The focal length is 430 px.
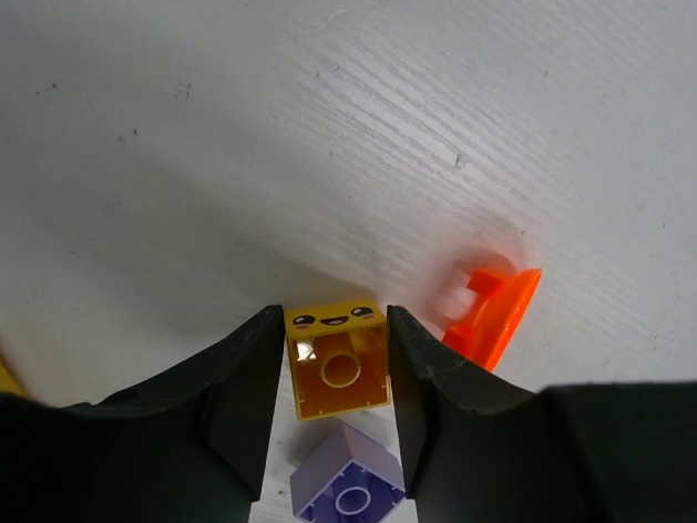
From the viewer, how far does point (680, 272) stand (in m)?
0.183

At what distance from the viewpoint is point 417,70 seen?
5.28 inches

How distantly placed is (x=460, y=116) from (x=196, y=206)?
89mm

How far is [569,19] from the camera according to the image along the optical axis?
13.9 centimetres

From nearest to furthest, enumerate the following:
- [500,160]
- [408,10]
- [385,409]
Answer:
1. [408,10]
2. [500,160]
3. [385,409]

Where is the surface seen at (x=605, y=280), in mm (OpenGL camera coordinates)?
(105, -8, -176)

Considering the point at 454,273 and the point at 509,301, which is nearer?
the point at 509,301

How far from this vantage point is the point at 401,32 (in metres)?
0.130

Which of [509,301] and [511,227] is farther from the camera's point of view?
[511,227]

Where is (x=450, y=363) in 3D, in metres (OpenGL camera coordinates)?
(0.021, -0.022, -0.091)

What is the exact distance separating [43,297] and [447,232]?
0.132m

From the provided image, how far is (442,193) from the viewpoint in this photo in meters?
0.149

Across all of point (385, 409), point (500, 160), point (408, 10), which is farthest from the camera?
point (385, 409)

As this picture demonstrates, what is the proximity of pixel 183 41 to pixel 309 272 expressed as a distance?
77 mm

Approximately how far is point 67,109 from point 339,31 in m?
0.079

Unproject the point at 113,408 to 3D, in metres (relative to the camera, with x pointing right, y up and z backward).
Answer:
(-0.035, -0.022, -0.064)

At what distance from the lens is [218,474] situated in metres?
0.075

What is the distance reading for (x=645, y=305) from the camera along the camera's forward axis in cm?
18.4

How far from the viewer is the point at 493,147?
0.147 meters

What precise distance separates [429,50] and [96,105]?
0.098 metres

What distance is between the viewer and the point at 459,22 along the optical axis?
0.434 feet

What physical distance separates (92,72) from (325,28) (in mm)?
65
